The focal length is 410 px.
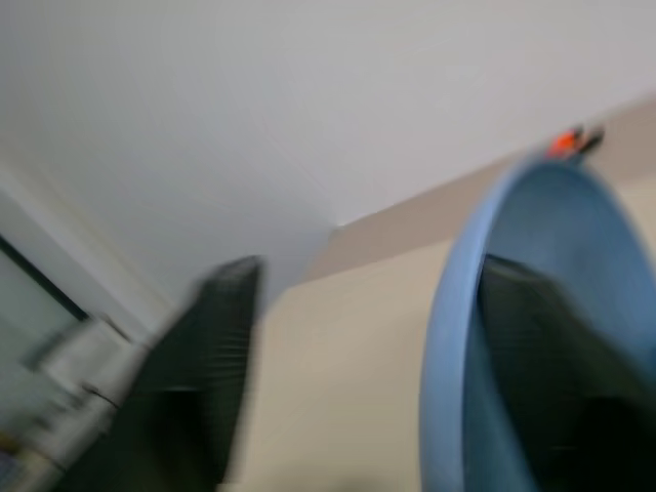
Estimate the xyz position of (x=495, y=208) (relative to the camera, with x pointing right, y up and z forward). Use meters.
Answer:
(0.043, 0.009, 0.101)

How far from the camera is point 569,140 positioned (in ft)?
1.618

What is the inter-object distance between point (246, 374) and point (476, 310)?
4.9 cm

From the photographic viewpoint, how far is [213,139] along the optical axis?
854mm

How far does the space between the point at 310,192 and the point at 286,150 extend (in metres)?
0.098

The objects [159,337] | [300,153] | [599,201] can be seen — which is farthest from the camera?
[300,153]

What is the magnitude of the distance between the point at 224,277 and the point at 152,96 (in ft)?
2.942

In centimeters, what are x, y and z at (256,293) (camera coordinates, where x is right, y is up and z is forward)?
(-1.5, -1.1, 9.2)

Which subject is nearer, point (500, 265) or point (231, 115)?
point (500, 265)

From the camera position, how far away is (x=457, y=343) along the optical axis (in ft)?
0.263

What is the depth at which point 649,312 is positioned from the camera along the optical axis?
0.170 metres

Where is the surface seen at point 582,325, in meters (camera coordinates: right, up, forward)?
(0.045, -0.014, 0.069)

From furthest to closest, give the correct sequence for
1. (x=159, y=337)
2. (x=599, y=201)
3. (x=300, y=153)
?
(x=300, y=153), (x=599, y=201), (x=159, y=337)

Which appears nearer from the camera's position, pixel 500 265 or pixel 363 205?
pixel 500 265

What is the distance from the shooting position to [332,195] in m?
0.818

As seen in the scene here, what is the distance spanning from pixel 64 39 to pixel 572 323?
108.5cm

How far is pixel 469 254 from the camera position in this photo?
0.301 feet

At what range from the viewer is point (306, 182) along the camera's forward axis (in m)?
0.825

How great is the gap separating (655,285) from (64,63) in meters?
1.110

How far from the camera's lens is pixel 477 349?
9.0 centimetres

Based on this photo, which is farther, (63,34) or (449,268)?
(63,34)

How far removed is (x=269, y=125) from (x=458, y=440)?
76.7cm

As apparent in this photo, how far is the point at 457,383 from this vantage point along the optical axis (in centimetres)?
7.7
